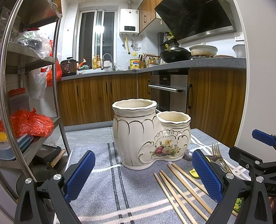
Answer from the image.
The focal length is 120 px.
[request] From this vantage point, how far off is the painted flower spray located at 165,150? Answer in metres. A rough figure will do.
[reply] 0.2 m
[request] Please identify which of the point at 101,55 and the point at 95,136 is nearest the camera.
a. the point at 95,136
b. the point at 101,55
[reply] a. the point at 95,136
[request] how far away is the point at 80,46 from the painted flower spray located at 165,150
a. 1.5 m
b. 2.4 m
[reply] b. 2.4 m
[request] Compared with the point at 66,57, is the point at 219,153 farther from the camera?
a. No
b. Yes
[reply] a. No
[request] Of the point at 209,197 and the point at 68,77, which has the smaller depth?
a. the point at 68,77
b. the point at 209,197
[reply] b. the point at 209,197
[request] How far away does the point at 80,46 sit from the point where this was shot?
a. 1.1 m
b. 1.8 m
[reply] b. 1.8 m
